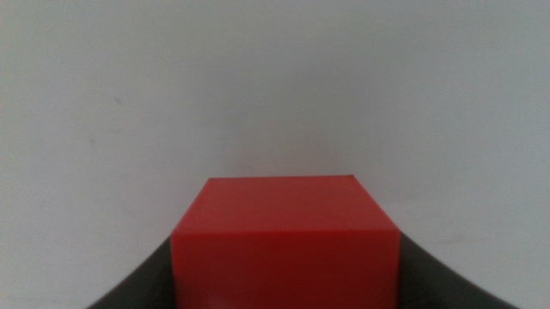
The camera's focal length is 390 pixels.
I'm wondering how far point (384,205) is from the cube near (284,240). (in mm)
80 mm

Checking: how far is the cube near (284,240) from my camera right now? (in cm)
8.5 cm

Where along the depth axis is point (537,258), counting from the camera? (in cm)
15.9 cm

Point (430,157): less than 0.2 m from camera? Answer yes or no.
yes

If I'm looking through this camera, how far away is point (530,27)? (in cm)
14.9 cm

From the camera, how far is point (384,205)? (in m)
0.154 m

